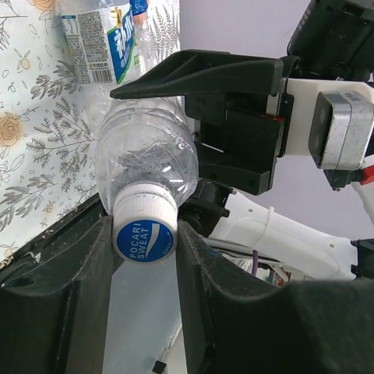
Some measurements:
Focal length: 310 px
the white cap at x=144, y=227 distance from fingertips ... 1.8cm
